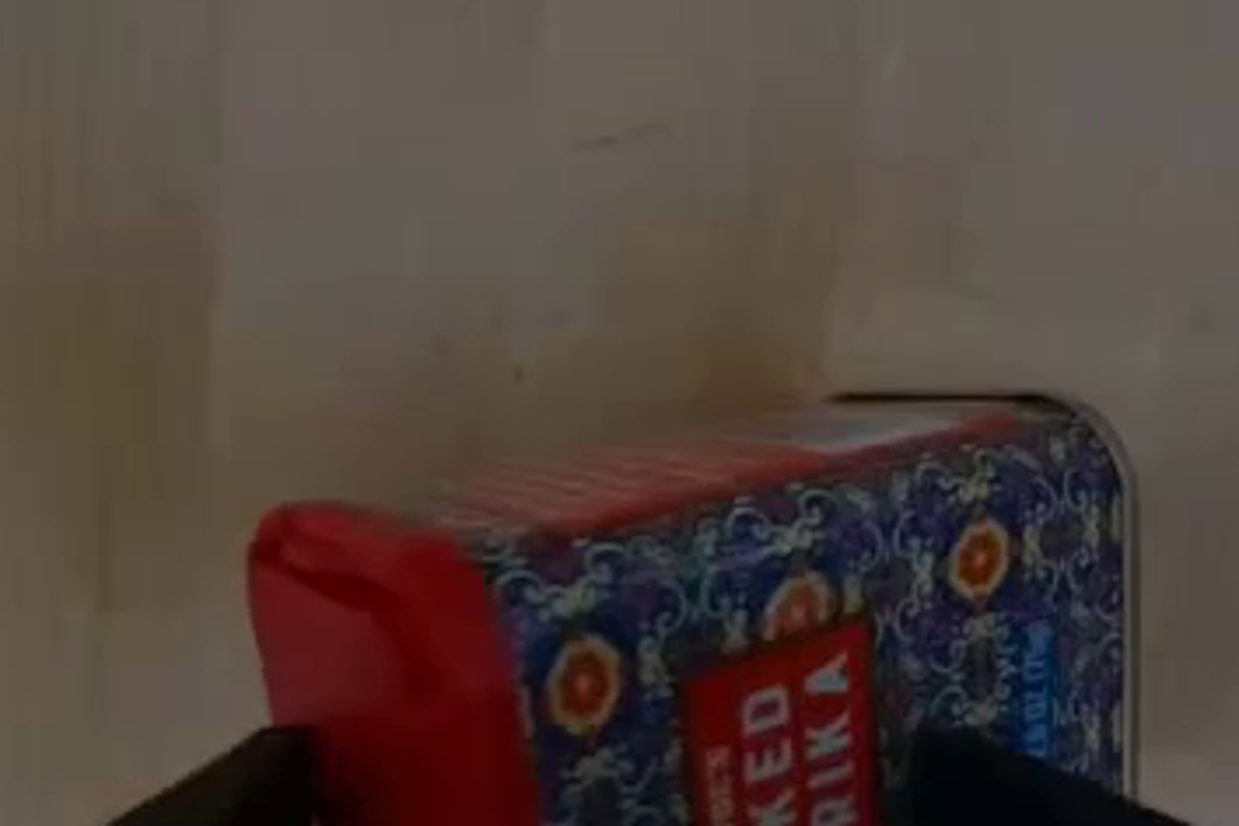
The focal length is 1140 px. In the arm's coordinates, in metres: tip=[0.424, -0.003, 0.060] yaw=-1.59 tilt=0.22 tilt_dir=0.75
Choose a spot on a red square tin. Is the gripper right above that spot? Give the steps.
Red square tin: pixel (757, 820)
Spot straight below the gripper: (623, 777)
Offset right in the picture ≈ 0.012 m
Offset up in the picture ≈ -0.001 m
Picture right, in the arm's axes = (cos(yaw), sin(yaw)) = (cos(-1.59), sin(-1.59)) = (-0.019, -1.000)
Picture up, in the arm's axes = (-sin(yaw), cos(yaw)) = (1.000, -0.019)
Move = offset right × picture right + offset up × picture up = 0.012 × (-0.019, -1.000) + (-0.001) × (1.000, -0.019) = (-0.001, -0.012) m
Goal = tip + move = (0.424, -0.003) + (-0.001, -0.012) = (0.423, -0.015) m
Length of the move = √((-0.001)² + (-0.012)²) = 0.012 m
Lined up (within 0.02 m)? 0.012 < 0.02, so yes
